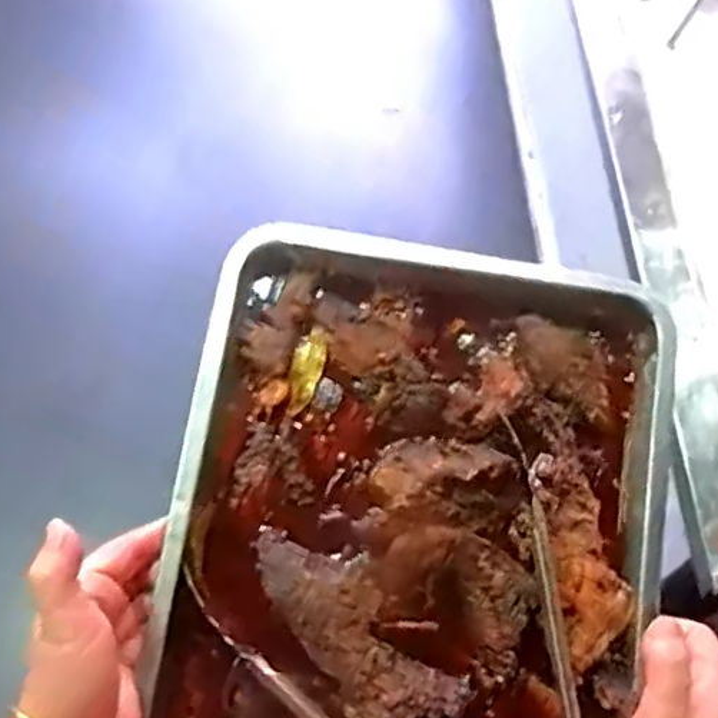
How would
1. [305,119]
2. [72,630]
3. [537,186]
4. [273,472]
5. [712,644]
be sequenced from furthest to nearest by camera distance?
[305,119] > [537,186] > [273,472] > [712,644] > [72,630]

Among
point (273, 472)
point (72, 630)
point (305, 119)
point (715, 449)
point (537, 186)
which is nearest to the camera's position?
point (72, 630)

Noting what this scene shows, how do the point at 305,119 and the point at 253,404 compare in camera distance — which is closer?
the point at 253,404

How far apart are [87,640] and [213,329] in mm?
195

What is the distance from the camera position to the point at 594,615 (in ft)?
1.506

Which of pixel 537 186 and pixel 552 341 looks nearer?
pixel 552 341

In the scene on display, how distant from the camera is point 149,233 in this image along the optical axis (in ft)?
6.347

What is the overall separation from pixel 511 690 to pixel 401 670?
0.065 m

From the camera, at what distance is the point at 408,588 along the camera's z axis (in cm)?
47.2

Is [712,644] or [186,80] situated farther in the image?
[186,80]

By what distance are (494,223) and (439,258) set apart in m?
1.240

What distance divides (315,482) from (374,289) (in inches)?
5.12

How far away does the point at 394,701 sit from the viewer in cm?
45.2

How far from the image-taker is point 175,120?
6.461ft

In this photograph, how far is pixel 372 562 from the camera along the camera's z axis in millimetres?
484

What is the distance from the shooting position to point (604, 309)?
52.9 centimetres

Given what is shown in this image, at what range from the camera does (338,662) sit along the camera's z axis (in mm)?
455

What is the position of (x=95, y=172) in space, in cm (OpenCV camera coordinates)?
(-56.9, -40.1, 194.6)

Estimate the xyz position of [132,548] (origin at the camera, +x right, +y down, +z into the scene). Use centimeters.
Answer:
(-12.5, 10.7, 46.8)

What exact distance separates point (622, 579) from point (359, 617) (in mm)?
158

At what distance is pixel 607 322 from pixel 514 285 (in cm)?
6.6

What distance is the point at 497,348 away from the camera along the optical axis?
529 mm

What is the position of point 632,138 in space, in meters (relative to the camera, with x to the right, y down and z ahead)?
(0.278, -0.222, 0.827)
